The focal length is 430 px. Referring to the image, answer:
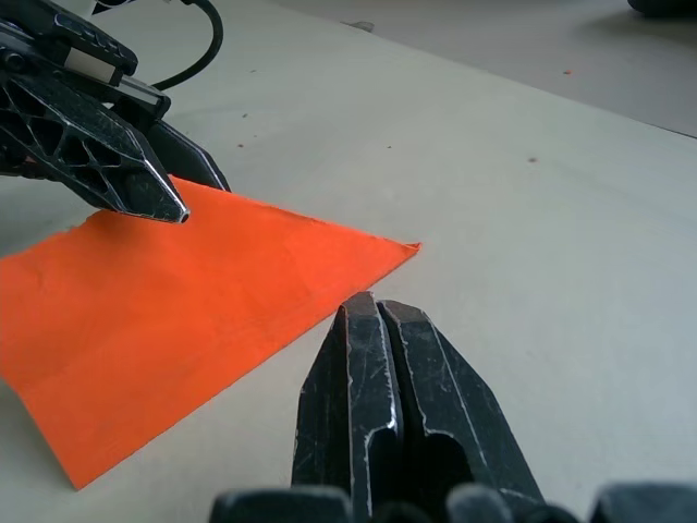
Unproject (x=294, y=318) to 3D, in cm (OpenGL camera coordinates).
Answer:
(-2.0, -2.2, -16.0)

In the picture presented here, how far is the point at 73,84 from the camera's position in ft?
0.501

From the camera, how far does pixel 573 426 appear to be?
122mm

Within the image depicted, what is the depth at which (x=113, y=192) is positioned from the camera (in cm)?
13.4

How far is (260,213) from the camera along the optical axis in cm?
16.4

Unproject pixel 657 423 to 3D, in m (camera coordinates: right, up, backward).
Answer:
(0.087, -0.047, -0.119)

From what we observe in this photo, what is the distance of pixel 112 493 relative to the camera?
5.11 inches

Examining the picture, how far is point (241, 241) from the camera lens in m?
0.163

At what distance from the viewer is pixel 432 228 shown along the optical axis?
18.3 centimetres

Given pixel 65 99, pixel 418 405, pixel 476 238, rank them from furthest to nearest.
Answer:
pixel 476 238 → pixel 65 99 → pixel 418 405

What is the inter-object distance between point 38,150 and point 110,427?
0.093 meters

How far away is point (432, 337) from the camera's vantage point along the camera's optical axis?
0.246 feet

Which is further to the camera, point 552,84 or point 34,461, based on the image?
point 552,84

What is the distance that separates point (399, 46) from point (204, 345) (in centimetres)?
25.1

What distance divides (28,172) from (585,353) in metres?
0.205

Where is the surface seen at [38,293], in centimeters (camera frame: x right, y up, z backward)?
(-11.0, -1.2, -14.8)

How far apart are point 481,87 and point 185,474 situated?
0.246 m

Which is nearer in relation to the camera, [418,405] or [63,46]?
[418,405]

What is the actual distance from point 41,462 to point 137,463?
3.2 centimetres

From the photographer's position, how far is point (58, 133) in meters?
0.133

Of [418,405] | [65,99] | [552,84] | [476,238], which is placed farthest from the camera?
[552,84]

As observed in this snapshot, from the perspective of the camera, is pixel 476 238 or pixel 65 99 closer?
pixel 65 99

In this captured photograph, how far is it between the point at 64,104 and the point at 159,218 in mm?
45
